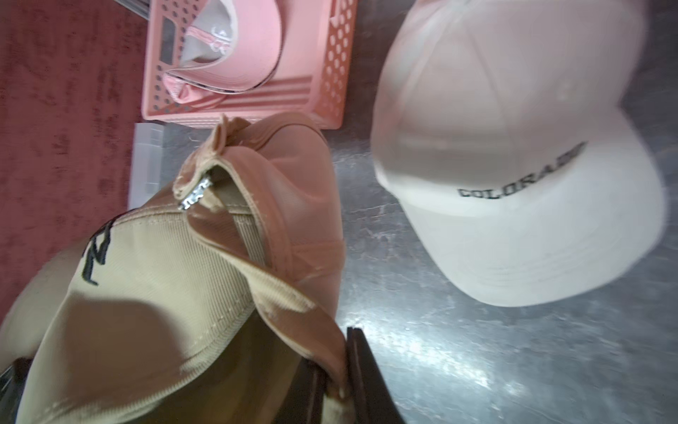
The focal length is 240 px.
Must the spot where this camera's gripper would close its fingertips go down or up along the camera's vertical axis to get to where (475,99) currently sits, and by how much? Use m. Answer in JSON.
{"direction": "up", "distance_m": 0.107}

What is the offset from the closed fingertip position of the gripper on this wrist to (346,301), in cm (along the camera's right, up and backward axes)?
(1.5, -6.1, -20.5)

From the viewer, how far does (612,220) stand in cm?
17.9

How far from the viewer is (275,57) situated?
0.345 meters

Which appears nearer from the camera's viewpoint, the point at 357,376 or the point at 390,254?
the point at 357,376

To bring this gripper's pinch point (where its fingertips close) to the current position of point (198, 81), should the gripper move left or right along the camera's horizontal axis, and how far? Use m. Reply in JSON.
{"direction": "left", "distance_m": 0.193}

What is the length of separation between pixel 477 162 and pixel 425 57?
70mm

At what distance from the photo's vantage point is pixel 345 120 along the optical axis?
0.303 meters

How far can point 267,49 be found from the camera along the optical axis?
346 millimetres

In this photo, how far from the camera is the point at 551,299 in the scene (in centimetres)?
19.4

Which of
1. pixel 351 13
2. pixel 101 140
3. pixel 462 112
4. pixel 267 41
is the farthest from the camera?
pixel 101 140

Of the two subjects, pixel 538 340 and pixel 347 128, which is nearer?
pixel 538 340

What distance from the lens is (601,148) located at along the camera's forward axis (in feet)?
0.602

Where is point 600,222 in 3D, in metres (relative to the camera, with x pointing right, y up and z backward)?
(0.203, -0.011, -0.181)

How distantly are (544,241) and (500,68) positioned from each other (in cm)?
14.2

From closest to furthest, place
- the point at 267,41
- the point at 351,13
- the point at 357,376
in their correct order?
the point at 357,376, the point at 351,13, the point at 267,41

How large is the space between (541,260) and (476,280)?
0.051 meters

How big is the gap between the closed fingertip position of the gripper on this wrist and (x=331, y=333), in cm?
2.2

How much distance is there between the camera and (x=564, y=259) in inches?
7.45

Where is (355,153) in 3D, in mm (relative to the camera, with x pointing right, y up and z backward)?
(26, 62, -296)

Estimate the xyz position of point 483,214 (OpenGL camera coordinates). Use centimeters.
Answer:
(12.8, -0.6, -20.5)

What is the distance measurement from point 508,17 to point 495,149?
0.064 m

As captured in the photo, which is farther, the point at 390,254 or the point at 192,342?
the point at 390,254

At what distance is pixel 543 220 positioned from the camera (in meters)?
0.193

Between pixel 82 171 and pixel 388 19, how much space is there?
0.689 m

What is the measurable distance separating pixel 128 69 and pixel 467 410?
2.887ft

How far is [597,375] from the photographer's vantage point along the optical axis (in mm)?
193
